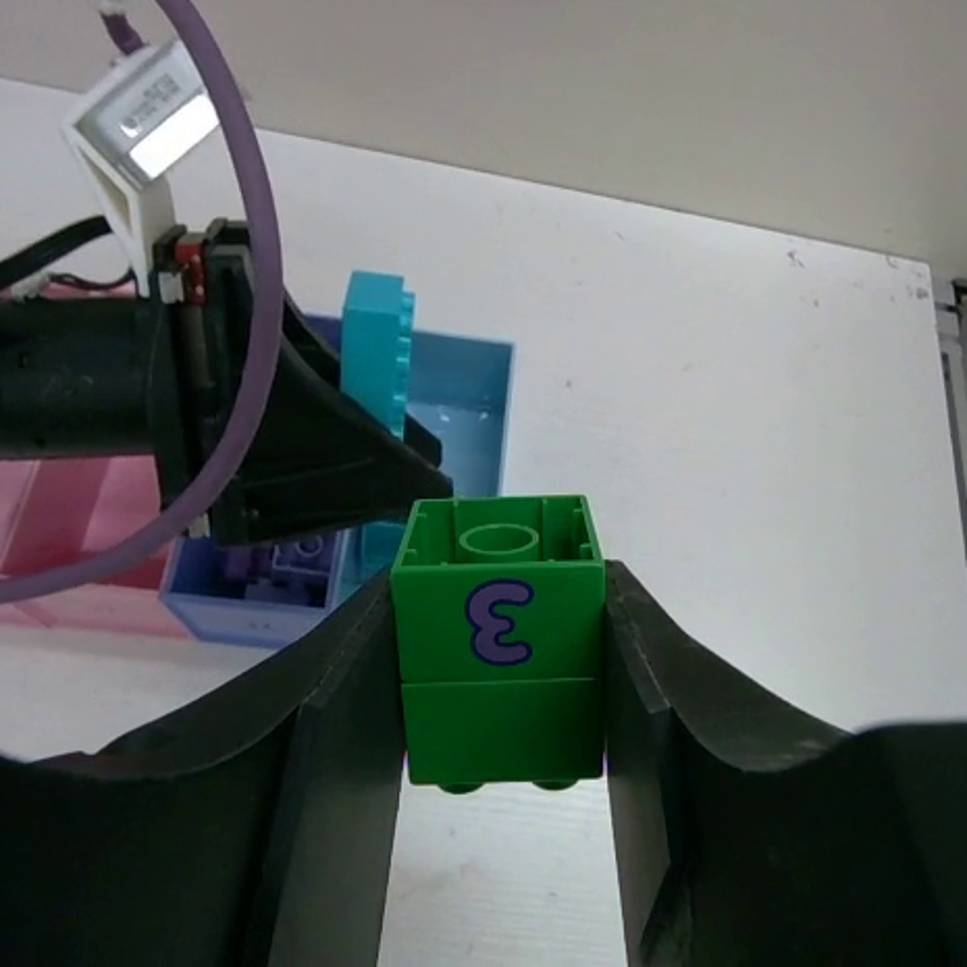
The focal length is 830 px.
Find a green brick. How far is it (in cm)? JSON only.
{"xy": [502, 666], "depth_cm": 12.7}
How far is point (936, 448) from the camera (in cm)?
55.6
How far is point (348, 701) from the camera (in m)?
0.091
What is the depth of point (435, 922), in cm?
38.7
